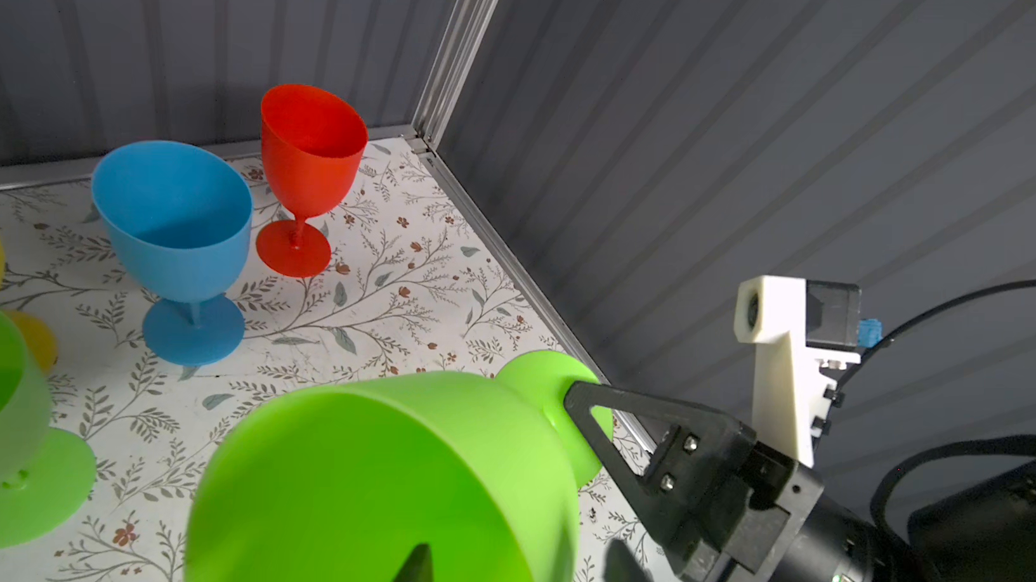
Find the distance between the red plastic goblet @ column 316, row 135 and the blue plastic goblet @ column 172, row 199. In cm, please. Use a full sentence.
Between the red plastic goblet @ column 316, row 135 and the blue plastic goblet @ column 172, row 199, the distance is 14.0 centimetres.
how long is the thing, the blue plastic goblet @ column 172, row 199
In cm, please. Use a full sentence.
The longest side of the blue plastic goblet @ column 172, row 199 is approximately 18.4 centimetres.
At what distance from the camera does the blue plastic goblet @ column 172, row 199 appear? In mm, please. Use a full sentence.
The camera is separated from the blue plastic goblet @ column 172, row 199 by 311 millimetres.
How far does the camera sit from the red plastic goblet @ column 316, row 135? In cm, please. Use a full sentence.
Looking through the camera, the red plastic goblet @ column 316, row 135 is about 40.8 centimetres away.
